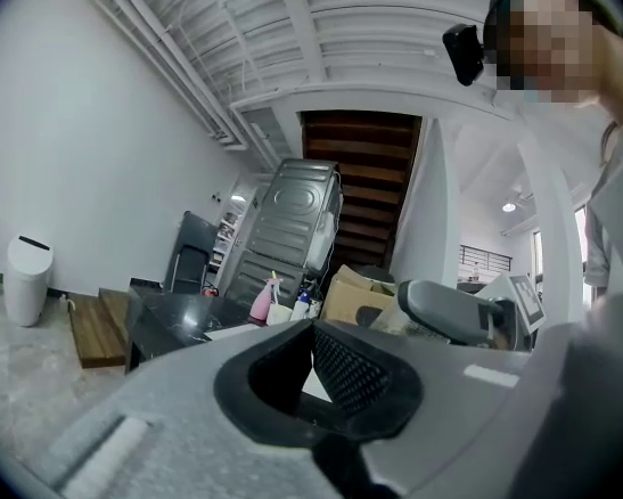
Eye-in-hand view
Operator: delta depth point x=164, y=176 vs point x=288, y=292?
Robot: 0.49 m
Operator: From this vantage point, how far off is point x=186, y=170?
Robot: 1.83 m
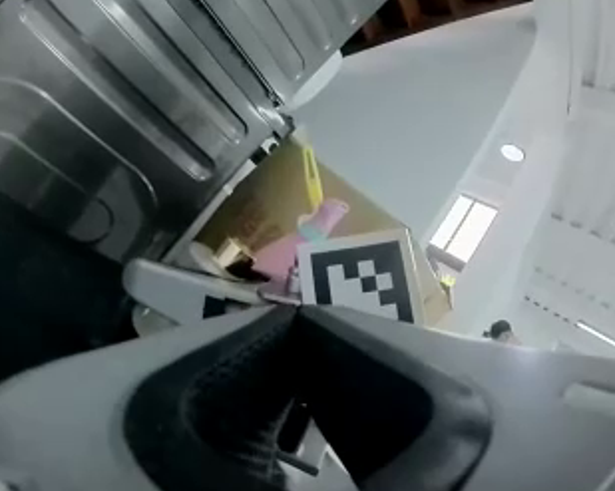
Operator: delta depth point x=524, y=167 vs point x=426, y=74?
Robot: 0.35 m
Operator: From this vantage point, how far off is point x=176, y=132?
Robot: 0.47 m
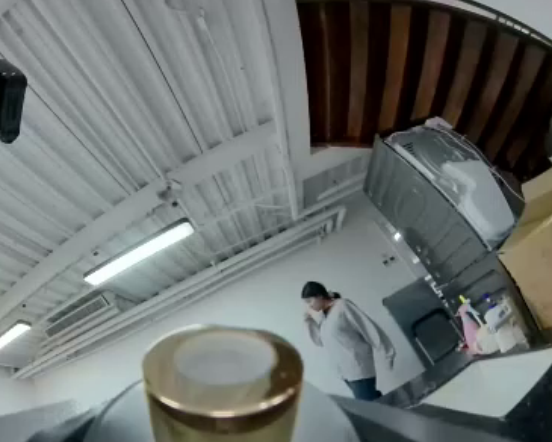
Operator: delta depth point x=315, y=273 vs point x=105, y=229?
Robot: 1.30 m
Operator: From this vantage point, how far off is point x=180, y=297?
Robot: 2.64 m
